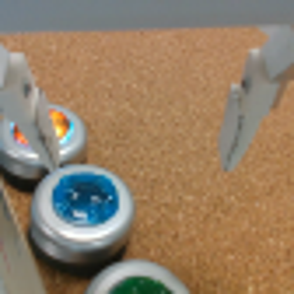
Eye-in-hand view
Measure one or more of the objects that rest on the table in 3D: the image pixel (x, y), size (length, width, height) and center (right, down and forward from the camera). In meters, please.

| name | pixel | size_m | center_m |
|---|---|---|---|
| silver green round tin | [82, 215] | [0.063, 0.062, 0.045] | [-0.041, 0.048, 0.245] |

